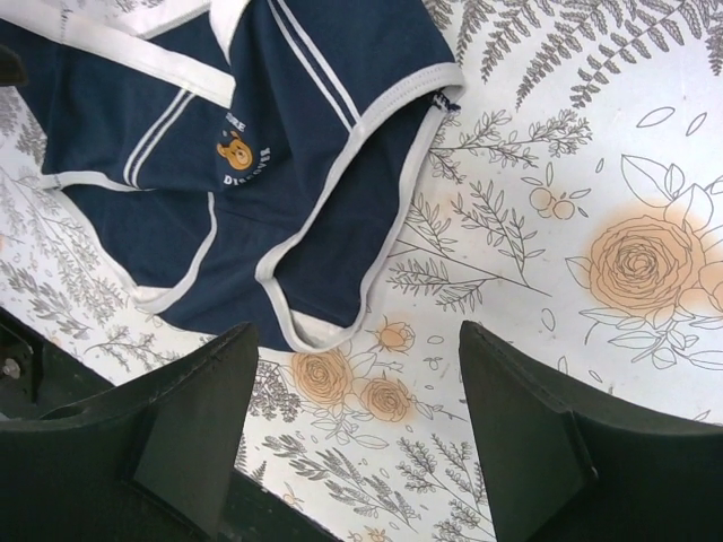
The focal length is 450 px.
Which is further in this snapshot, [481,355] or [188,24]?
[188,24]

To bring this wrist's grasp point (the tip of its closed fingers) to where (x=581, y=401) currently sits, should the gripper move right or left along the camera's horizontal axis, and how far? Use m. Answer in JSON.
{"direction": "right", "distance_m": 0.042}

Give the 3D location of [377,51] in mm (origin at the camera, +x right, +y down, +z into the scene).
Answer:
(6, -90, 177)

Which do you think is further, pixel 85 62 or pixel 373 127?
pixel 85 62

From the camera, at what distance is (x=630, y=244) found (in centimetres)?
17.9

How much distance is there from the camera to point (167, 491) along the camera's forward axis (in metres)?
0.08

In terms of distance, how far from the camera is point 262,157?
209 millimetres

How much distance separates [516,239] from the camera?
0.20 m

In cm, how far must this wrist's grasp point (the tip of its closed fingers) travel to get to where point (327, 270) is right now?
9.1

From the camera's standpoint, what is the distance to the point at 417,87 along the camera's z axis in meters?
0.18

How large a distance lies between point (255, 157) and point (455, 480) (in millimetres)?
198

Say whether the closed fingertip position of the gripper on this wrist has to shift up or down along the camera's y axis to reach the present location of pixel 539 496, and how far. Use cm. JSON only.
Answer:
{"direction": "down", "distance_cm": 2.3}

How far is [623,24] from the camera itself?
0.16m

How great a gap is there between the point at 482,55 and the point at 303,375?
19.2 cm

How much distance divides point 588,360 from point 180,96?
0.811ft

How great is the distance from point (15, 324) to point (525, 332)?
1.371 feet

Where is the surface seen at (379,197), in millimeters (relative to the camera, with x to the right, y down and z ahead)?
(8, -38, 214)

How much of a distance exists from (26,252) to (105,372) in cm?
11.5

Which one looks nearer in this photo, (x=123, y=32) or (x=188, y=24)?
(x=188, y=24)

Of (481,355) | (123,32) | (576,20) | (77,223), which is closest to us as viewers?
(481,355)

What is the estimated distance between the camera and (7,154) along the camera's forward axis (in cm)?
32.9

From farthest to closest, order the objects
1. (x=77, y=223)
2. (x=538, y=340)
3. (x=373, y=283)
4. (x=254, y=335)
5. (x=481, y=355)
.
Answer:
1. (x=77, y=223)
2. (x=373, y=283)
3. (x=538, y=340)
4. (x=254, y=335)
5. (x=481, y=355)

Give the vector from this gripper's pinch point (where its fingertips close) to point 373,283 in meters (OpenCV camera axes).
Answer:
(0.007, -0.015, 0.083)

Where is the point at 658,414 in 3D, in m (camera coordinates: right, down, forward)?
(0.051, 0.024, 0.076)

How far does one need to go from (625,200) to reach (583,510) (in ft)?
0.48

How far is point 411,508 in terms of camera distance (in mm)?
258

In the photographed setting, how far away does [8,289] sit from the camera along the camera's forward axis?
0.37 m
